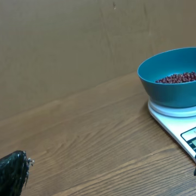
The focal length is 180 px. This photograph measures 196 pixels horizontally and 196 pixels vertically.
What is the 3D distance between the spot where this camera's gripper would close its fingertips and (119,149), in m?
0.246

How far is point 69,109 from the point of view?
53.4cm

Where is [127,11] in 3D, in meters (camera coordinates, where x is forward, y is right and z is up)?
(0.552, 0.093, 0.273)

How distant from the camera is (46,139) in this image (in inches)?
17.28

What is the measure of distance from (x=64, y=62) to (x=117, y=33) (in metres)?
0.198

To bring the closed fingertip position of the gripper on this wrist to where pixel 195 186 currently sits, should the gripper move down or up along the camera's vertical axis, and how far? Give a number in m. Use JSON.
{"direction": "down", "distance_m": 0.086}

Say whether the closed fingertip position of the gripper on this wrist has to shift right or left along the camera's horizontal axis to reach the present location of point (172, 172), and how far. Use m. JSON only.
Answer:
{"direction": "right", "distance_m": 0.105}

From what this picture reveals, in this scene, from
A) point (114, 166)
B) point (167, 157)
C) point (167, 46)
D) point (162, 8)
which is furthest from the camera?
point (167, 46)

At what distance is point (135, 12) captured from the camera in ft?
1.825

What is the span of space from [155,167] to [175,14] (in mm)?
530

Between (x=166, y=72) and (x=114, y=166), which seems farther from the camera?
(x=166, y=72)

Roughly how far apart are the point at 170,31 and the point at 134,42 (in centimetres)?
13.9

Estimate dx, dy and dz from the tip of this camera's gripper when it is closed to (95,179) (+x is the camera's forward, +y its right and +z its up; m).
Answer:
(0.197, -0.010, -0.100)

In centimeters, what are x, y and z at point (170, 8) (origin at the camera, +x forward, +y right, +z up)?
(56.8, 24.3, 30.1)

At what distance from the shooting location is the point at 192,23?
60.2 cm

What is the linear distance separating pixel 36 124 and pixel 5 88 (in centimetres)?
16.9

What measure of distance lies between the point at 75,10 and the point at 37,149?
1.311 feet

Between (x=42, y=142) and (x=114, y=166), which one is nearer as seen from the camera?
(x=114, y=166)

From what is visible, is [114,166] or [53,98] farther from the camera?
[53,98]

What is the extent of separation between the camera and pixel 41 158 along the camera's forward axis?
38.4 centimetres

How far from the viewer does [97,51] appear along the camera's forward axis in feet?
1.927

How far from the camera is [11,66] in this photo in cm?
56.3

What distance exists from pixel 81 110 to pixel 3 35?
308mm

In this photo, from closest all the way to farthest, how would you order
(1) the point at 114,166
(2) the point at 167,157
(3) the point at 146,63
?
(2) the point at 167,157 < (1) the point at 114,166 < (3) the point at 146,63

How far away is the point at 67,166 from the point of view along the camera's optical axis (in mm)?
338

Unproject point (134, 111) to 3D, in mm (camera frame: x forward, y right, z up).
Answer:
(419, 89, -32)

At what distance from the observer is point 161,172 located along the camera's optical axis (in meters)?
0.261
